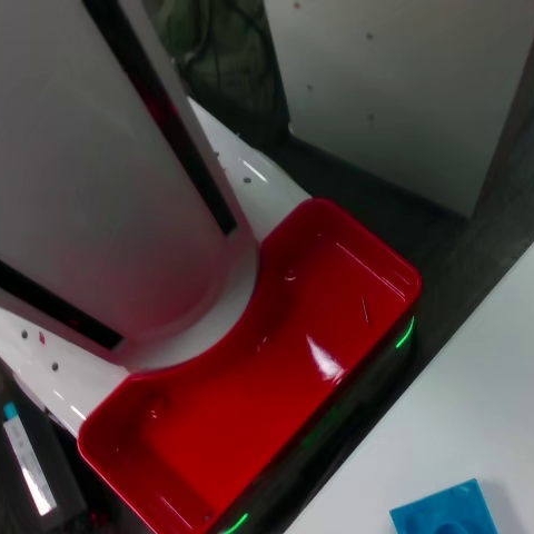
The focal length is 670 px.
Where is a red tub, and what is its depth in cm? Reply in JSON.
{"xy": [275, 367], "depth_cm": 74.2}
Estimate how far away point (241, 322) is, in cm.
69.7
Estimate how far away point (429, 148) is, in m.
0.907
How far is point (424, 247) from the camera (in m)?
1.030
